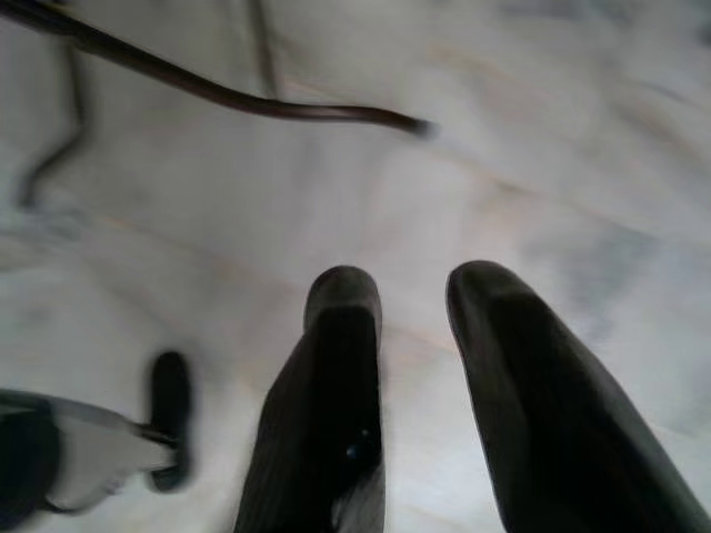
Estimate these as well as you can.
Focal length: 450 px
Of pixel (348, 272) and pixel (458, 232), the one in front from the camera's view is pixel (348, 272).
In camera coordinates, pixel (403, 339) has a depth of twenty-five inches.
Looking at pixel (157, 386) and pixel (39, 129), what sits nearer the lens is pixel (157, 386).
